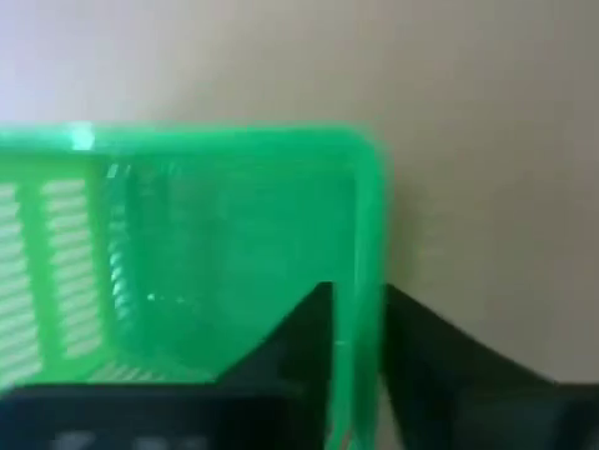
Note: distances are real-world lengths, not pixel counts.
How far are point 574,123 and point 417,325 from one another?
0.087 m

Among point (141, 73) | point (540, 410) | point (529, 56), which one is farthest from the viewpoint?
point (141, 73)

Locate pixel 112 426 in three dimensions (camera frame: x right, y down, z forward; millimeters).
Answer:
(-17, 18, 36)

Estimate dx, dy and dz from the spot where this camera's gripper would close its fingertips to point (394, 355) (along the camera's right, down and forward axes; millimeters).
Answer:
(5, 7, -26)

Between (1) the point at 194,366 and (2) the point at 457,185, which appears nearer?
(2) the point at 457,185

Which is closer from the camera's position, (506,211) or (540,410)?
(540,410)

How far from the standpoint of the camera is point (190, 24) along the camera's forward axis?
0.511 feet

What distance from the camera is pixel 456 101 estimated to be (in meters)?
0.128

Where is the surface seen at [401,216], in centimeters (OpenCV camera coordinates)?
(3.6, -0.3, 14.1)

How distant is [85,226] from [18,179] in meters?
0.030

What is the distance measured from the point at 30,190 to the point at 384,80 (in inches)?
5.18

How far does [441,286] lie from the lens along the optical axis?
5.51 inches

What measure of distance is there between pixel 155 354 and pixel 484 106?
0.558 feet

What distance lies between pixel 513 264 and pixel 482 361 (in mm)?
80

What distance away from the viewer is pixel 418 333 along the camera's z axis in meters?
0.074

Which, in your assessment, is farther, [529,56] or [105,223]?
[105,223]

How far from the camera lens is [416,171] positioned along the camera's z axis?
0.136 meters

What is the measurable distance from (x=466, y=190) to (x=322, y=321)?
0.077 m

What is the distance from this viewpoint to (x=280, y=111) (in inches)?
5.88

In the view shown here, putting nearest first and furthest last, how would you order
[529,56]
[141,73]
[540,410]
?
[540,410]
[529,56]
[141,73]

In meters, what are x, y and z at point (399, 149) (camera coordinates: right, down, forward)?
(0.034, -0.026, 0.136)

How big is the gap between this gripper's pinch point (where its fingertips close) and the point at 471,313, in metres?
0.055

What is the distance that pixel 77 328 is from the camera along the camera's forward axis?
0.175 meters

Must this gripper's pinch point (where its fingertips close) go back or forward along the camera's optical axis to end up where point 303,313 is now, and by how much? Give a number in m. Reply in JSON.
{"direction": "back", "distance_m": 0.024}

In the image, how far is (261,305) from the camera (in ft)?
0.539

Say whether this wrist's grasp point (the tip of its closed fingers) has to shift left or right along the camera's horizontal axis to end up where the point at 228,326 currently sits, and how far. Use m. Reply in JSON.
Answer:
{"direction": "left", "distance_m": 0.045}

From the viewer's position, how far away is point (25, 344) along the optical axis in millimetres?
161
